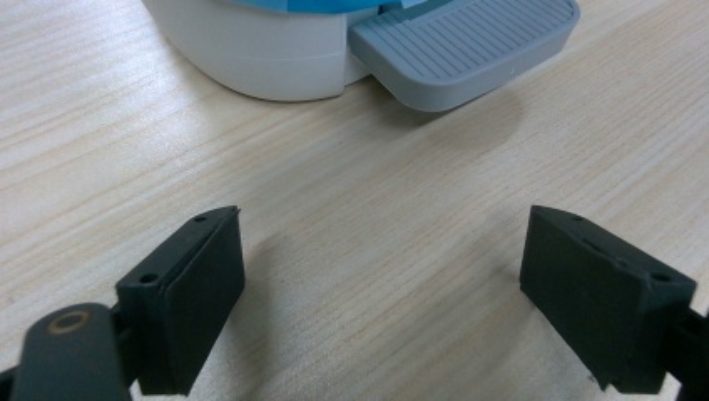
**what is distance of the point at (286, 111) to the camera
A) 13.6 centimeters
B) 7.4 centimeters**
A

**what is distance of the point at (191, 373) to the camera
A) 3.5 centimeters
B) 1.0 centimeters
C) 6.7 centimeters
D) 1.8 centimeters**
C

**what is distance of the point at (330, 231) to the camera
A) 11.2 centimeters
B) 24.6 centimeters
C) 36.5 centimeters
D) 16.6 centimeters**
A

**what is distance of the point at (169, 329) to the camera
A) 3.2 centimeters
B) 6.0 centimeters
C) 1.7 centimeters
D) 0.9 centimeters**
B

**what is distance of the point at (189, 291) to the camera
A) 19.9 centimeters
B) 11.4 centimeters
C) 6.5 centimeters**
C

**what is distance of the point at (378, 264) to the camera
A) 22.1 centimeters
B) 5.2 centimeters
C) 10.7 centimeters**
C

